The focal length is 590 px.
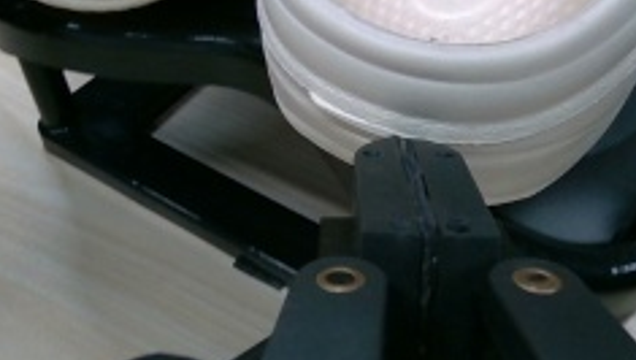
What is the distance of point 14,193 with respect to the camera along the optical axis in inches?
11.15

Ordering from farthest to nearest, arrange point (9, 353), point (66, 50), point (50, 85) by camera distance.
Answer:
1. point (50, 85)
2. point (9, 353)
3. point (66, 50)

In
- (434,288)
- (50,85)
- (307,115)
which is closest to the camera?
(434,288)

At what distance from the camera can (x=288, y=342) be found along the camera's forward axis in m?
0.06

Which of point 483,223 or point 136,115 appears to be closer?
point 483,223

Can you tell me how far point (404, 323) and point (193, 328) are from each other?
18.0 cm

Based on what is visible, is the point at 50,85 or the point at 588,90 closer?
the point at 588,90

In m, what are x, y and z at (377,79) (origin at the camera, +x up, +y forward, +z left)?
(0.019, 0.111, -0.011)

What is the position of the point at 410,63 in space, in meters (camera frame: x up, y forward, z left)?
(0.021, 0.102, -0.016)

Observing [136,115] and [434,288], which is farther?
[136,115]

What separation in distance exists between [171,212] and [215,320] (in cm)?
5.5

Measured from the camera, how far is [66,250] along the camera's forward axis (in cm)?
26.5

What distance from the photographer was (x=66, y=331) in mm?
242

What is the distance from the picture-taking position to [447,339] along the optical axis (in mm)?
79

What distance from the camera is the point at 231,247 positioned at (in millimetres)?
261

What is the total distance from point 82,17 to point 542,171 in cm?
14.9

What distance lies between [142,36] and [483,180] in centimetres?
11.8

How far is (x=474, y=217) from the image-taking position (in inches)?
3.18

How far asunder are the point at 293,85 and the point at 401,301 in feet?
0.23

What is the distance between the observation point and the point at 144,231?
0.892ft

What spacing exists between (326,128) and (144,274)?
15.2 cm

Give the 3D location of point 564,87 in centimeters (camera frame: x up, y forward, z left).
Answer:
(1.9, 11.7, -5.0)

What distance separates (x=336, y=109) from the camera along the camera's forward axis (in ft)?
0.42
